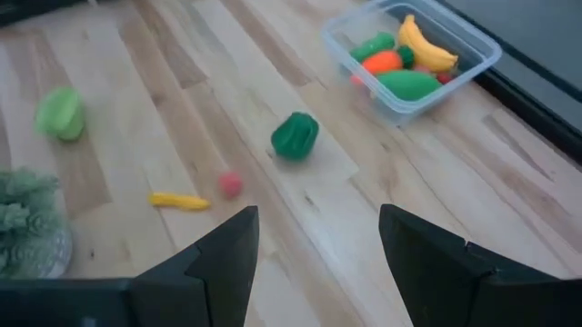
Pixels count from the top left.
[request] What is the full left/right, up/down, forward/back move of the jaws toward the orange carrot?
[reply] 11.0 centimetres to the right, 4.7 centimetres up, 31.3 centimetres forward
[request] Give the depth of the banana at [433, 57] relative to the camera.
[reply] About 39.2 centimetres
[request] Please say if the banana at [433, 57] is on the left or right of the tool.
[reply] Right
[request] Are the gripper fingertips closer than 34 centimetres to the green pepper at [294, 136]? Write 1 for yes and 0 for no.
[reply] 1
[request] Camera frame question: should the TCP go up or down to point at the banana at [433, 57]?
[reply] Up
